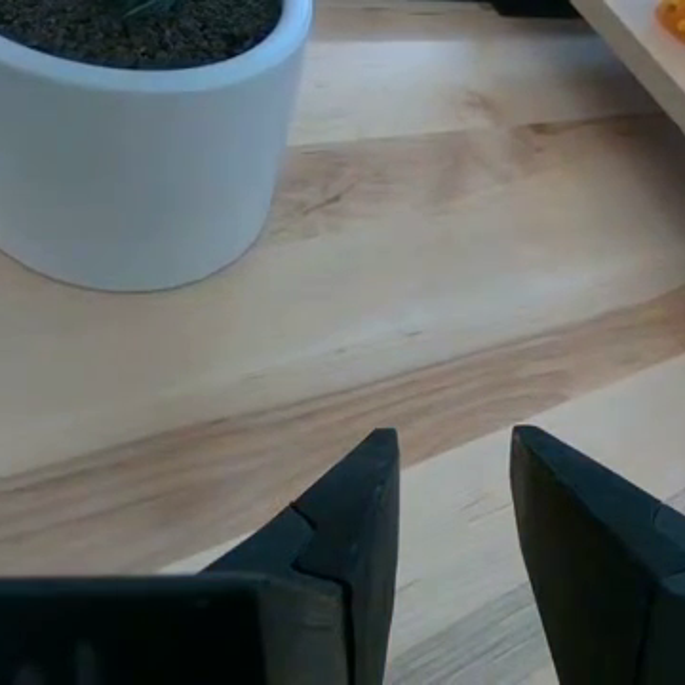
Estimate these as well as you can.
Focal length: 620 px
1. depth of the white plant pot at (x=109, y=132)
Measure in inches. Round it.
about 5 inches
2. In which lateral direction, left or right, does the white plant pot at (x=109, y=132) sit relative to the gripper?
left
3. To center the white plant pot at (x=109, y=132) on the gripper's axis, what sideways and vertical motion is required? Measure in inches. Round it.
3 inches to the left; 2 inches up
